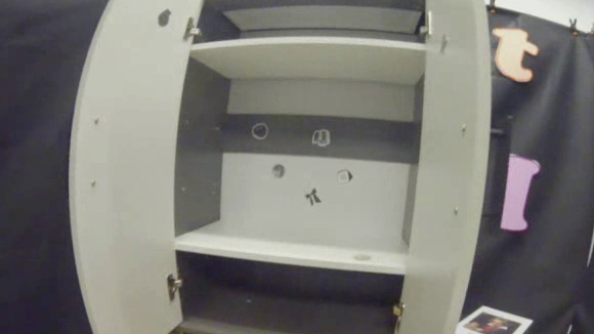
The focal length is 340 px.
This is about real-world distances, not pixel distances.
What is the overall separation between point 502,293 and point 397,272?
0.747m

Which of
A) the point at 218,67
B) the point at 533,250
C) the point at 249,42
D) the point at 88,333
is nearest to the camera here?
the point at 249,42

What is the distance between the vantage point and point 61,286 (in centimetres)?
106.0

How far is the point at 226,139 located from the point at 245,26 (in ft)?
1.247

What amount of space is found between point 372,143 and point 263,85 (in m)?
0.349

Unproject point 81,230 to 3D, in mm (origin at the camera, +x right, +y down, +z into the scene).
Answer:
(-306, 80, 378)

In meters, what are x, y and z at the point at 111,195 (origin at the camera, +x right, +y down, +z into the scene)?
(-0.292, 0.035, 0.450)

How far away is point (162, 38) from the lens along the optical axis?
54.3 cm

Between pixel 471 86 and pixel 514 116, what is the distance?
923 millimetres

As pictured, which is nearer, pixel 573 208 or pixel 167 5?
pixel 167 5

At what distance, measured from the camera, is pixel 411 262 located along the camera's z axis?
0.518 m

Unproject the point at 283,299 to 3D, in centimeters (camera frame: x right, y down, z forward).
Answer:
(-4.1, 37.5, 76.0)

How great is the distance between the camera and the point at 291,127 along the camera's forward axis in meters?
0.876

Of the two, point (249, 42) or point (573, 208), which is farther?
point (573, 208)

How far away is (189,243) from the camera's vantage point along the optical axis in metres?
0.638

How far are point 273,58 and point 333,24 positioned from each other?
0.253m

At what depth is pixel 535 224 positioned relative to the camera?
92.0cm

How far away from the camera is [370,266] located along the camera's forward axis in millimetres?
548

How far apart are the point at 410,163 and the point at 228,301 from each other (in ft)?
1.997

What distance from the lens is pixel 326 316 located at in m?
0.669

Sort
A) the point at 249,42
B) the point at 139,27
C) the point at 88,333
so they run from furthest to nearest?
the point at 88,333
the point at 249,42
the point at 139,27

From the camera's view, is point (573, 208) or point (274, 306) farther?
point (573, 208)

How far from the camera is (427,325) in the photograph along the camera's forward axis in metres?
0.340
